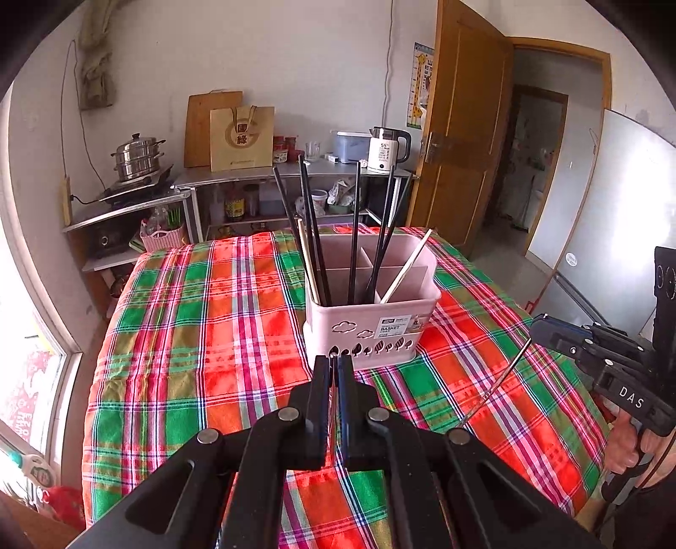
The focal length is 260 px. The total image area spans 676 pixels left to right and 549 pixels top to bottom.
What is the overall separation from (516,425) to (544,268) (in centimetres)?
280.9

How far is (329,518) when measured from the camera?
0.177m

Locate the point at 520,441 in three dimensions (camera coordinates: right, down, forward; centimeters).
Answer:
(24.0, 18.9, 23.2)

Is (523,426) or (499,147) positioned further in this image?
(499,147)

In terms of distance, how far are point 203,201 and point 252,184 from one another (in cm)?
29.5

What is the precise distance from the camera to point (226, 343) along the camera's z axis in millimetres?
328

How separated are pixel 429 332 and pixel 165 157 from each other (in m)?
1.554

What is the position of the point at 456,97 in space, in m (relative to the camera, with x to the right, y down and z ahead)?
(0.667, -1.086, 0.996)

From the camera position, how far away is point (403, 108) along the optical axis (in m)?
1.366

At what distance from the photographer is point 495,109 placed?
1.126 m

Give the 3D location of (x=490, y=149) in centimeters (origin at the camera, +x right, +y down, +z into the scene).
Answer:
(105.9, -99.9, 132.8)

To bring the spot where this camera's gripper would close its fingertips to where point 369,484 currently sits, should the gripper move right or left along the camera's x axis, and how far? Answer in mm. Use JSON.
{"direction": "right", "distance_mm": 35}

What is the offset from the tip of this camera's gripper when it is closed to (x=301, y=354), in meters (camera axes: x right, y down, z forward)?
(-0.043, 0.042, 0.200)

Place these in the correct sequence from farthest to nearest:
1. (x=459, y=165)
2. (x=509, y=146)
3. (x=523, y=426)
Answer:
1. (x=509, y=146)
2. (x=459, y=165)
3. (x=523, y=426)

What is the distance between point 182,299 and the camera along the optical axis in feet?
1.264

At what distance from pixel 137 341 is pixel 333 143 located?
1.425 m

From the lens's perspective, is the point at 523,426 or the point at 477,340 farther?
the point at 477,340

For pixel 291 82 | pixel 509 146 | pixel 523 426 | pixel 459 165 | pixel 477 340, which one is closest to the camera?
pixel 523 426

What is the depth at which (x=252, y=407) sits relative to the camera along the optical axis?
0.261 metres

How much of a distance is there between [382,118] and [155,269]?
1593 mm

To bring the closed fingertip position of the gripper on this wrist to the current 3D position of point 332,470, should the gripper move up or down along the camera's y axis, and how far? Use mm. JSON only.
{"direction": "down", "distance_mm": 140}

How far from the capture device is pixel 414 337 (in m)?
0.312

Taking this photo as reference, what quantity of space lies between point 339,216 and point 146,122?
134.1 centimetres

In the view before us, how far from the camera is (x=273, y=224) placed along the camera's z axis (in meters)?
1.503

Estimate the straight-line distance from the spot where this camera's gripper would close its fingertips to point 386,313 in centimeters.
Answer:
14.8

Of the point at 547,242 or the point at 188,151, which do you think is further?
the point at 547,242

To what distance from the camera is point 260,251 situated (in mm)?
514
